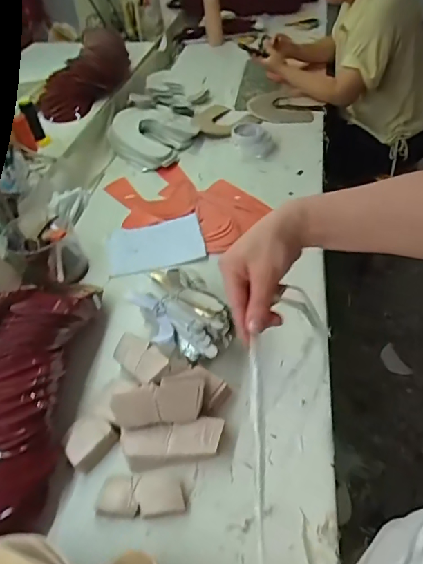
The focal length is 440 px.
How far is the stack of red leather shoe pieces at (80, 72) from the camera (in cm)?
133.2
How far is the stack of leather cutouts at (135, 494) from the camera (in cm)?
61.7
